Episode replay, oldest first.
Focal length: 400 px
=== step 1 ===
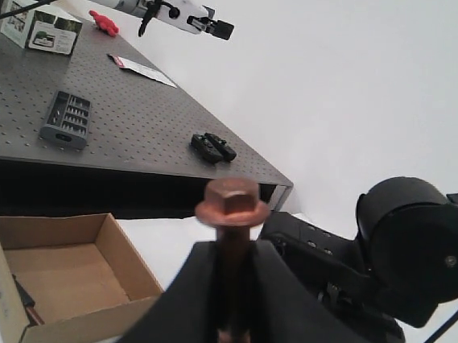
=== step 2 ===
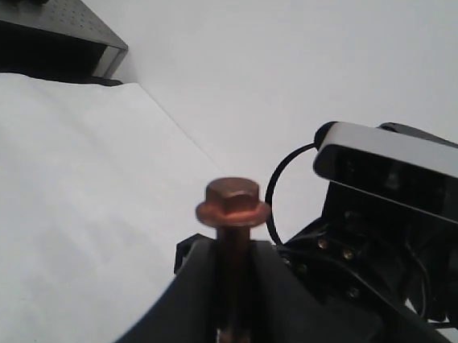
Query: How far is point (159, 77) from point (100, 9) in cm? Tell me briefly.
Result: Looks like 19.6 cm.
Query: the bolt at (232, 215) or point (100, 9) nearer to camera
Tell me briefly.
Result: Going with the bolt at (232, 215).
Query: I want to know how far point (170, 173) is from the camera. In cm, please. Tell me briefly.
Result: Maybe 63.5 cm.
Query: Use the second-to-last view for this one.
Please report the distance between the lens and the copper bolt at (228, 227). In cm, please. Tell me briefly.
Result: 9.3 cm, roughly.
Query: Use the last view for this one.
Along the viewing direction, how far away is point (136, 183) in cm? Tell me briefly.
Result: Its depth is about 54.9 cm.
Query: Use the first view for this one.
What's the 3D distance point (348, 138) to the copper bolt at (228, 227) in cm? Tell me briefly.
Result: ~83.5 cm
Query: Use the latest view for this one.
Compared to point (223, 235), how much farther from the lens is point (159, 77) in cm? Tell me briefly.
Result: Around 69.9 cm deeper.
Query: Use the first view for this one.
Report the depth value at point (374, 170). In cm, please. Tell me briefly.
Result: Close to 83.6 cm.
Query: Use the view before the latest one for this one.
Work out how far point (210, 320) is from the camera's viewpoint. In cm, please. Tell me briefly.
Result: I'd estimate 9.2 cm.
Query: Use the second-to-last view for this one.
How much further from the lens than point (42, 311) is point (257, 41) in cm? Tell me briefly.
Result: Close to 67.4 cm.
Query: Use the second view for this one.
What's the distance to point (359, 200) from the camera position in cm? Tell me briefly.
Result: Close to 19.7 cm.
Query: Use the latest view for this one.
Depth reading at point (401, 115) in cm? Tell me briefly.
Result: Roughly 64.8 cm.
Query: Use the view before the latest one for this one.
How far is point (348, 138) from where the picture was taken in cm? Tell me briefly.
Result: I'd say 88.0 cm.
